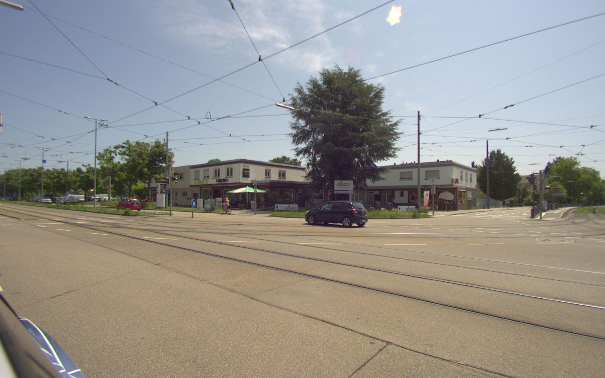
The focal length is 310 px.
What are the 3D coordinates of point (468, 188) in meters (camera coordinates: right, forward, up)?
(28.24, 51.93, -0.02)

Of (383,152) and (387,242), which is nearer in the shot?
(387,242)

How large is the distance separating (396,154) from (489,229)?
24075 millimetres

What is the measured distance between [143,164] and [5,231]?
130ft

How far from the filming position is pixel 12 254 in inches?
302

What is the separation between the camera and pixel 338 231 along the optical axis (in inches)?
579

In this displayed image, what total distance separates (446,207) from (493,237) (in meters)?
38.7

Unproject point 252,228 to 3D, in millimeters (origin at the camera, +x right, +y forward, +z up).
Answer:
(-2373, 16324, -2036)

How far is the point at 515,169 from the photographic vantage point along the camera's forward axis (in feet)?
261

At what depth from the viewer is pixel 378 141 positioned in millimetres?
36224

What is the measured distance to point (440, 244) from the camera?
34.4 feet

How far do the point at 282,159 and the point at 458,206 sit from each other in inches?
1421

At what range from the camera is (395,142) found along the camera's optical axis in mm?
36693

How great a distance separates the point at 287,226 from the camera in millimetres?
17467

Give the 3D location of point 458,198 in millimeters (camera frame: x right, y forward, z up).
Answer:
(24005, 47110, -1612)

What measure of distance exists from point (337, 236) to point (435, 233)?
4.82 meters

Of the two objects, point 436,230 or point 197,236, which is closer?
point 197,236

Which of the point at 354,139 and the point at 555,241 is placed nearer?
the point at 555,241

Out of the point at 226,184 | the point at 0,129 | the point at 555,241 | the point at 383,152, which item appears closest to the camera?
the point at 555,241

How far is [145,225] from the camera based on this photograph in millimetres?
18096

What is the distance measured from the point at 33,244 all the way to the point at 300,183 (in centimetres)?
3783

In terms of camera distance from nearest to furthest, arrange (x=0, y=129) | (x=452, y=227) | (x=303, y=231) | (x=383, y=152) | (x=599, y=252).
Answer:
(x=599, y=252) → (x=303, y=231) → (x=452, y=227) → (x=0, y=129) → (x=383, y=152)

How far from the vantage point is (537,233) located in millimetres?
14939
